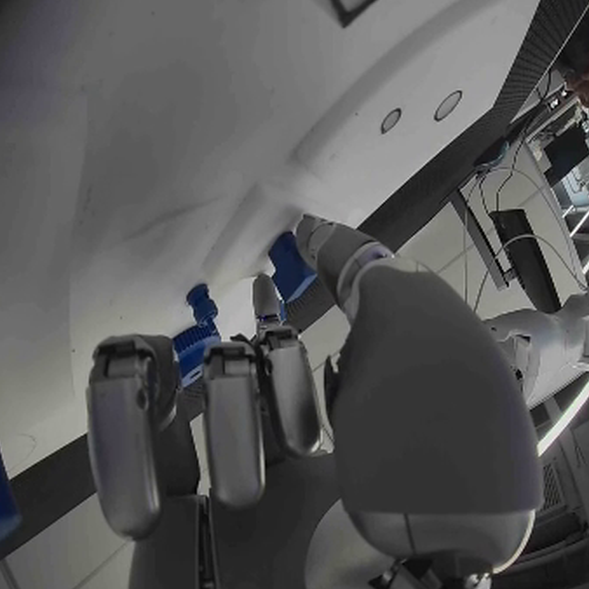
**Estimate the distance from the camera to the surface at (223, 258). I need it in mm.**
Around 127 mm.

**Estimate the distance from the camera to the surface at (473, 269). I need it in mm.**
Around 1084 mm.

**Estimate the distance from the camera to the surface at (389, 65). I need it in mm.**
Around 72 mm.

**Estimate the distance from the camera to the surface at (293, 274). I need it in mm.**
Around 128 mm.

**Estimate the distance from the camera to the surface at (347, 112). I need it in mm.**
Around 85 mm.

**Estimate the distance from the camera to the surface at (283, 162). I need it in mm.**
Around 95 mm.

